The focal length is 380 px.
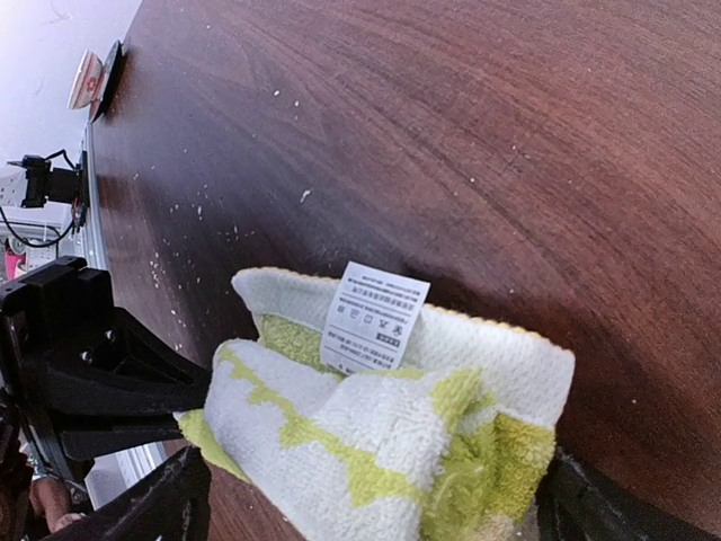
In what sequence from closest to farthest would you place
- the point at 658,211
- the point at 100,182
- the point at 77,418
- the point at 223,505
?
the point at 658,211 → the point at 77,418 → the point at 223,505 → the point at 100,182

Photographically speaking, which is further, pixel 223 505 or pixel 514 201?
pixel 223 505

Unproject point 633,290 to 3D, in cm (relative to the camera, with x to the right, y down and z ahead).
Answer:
(6.9, 0.6, 8.2)

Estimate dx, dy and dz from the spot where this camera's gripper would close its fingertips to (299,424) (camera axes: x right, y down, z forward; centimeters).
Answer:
(-2.0, -1.2, 0.4)

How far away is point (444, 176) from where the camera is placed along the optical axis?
0.394 feet

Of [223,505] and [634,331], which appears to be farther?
[223,505]

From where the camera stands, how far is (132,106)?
1.265 ft

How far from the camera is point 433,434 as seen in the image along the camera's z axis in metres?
0.078

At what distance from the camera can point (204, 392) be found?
0.141 m

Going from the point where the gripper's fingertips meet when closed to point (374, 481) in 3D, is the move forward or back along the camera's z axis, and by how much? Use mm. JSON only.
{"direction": "back", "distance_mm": 17}

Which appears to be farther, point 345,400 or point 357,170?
point 357,170

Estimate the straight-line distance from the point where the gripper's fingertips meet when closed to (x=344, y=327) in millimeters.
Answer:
46

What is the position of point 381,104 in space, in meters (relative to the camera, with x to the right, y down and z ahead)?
(0.006, -0.063, 0.138)

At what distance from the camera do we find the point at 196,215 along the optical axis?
0.747 ft

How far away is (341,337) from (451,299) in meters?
0.036

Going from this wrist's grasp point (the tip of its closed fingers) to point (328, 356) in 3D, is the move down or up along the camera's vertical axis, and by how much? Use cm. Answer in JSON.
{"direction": "up", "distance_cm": 2.6}

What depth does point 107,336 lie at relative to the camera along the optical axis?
0.480ft

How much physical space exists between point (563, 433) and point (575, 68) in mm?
106

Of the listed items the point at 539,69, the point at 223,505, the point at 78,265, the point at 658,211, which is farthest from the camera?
the point at 223,505

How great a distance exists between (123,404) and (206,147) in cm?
16.9

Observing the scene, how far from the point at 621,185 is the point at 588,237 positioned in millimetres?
17

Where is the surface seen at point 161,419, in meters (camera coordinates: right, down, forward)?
(-0.086, 0.063, 0.136)

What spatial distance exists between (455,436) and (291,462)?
0.139 feet

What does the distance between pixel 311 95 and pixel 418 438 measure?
5.94 inches

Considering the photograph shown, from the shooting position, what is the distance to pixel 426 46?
0.413ft

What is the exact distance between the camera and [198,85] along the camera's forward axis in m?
0.250

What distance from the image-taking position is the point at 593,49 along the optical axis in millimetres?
88
